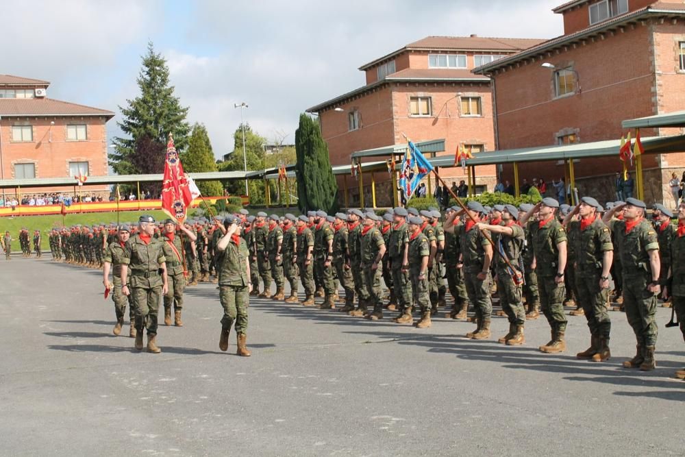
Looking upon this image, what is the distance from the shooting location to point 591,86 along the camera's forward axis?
134 feet

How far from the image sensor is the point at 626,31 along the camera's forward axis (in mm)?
38469

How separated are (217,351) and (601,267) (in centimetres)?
541

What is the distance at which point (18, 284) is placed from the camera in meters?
27.7

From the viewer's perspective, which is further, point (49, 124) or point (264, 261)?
point (49, 124)

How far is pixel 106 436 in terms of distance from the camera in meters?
7.27

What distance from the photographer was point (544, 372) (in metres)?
9.41

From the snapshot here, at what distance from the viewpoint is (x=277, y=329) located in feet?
45.8

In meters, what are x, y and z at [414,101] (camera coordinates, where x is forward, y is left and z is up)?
(56.53, -4.99, 8.75)

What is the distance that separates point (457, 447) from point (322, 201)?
4138cm

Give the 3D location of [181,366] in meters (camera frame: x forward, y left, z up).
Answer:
(10.70, 2.10, -1.80)

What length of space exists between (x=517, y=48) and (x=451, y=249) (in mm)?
51626

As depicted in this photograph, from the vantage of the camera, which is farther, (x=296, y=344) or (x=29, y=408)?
(x=296, y=344)

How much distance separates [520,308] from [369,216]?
5.02 m

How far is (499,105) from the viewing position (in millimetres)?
48906

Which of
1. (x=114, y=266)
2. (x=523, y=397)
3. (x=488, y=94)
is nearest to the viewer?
(x=523, y=397)

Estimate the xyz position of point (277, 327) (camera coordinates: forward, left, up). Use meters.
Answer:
(14.14, 1.13, -1.71)

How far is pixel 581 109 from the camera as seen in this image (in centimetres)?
4197

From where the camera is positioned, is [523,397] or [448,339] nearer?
[523,397]

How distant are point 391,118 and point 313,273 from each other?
38006 mm

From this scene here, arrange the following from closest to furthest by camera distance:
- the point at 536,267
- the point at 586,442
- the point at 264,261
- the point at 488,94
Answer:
the point at 586,442, the point at 536,267, the point at 264,261, the point at 488,94

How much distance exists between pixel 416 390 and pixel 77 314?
11149 millimetres

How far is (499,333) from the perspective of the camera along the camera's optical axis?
1259cm
